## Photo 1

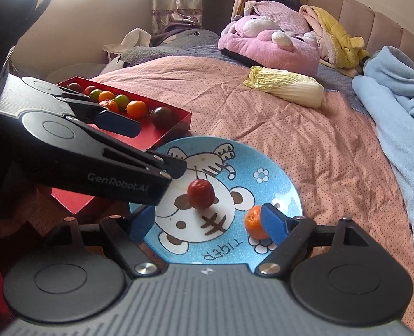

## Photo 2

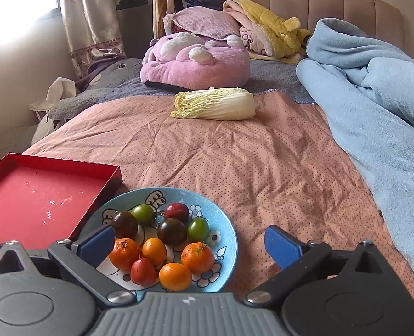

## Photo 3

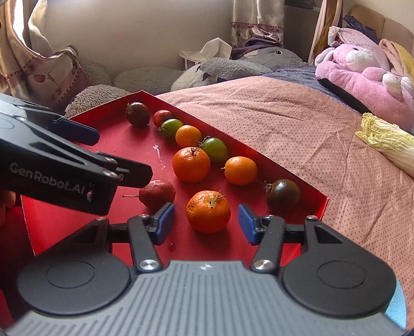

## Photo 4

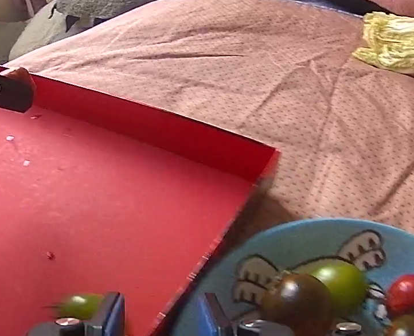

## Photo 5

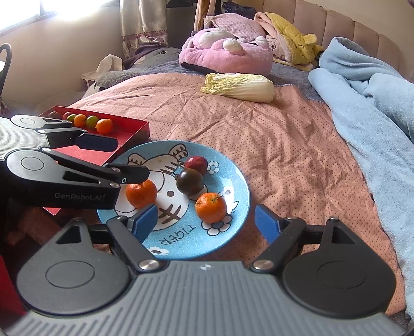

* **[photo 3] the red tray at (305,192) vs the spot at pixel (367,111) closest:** The red tray at (305,192).
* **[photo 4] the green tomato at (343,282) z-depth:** 216 mm.
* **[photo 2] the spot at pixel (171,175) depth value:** 409 mm.
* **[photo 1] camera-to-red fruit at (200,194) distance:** 228 mm.
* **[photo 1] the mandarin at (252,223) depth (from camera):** 215 mm.
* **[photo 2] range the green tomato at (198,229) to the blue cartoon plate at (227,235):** 38 mm.
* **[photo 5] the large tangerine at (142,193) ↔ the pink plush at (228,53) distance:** 551 mm.
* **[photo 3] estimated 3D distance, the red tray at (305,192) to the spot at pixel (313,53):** 1309 mm.
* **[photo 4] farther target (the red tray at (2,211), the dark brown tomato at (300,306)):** The red tray.
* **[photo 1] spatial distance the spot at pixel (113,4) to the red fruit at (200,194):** 1525 mm.
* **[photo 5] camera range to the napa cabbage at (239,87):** 492 mm.
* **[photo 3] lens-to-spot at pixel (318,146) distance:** 279 mm.
